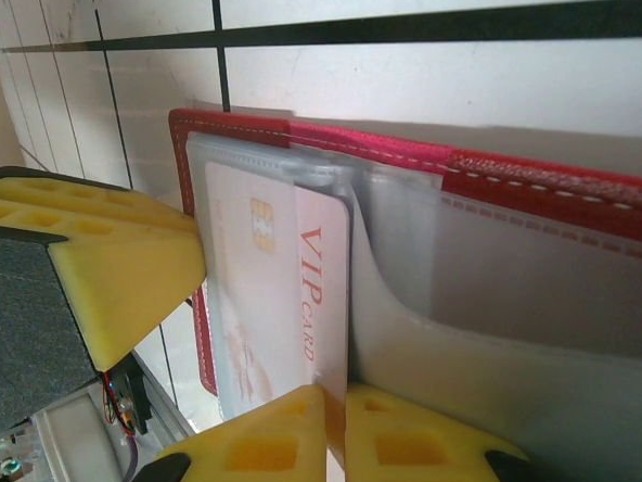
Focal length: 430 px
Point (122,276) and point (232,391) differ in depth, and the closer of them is point (122,276).
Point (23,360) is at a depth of 102 mm.
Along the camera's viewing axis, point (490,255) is 61 mm out.
